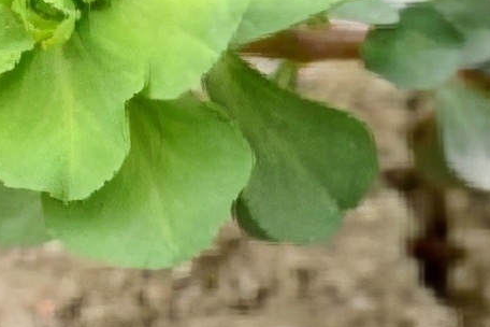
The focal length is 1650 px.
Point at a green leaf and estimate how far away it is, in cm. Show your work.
Position in the image: (159, 190)
Edge pixels: (76, 254), (233, 125)
Size in pixels = √((233 - 76)² + (254 - 125)²) = 203 px
Real size ≈ 2.0 cm
Depth = focal length × real size / size in pixels = 1650 × 2.0 / 203 = 16.3 cm
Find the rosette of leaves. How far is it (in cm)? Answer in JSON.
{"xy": [86, 13], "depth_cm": 15.8}
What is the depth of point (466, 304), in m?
0.200
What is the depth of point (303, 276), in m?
0.195
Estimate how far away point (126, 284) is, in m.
0.193
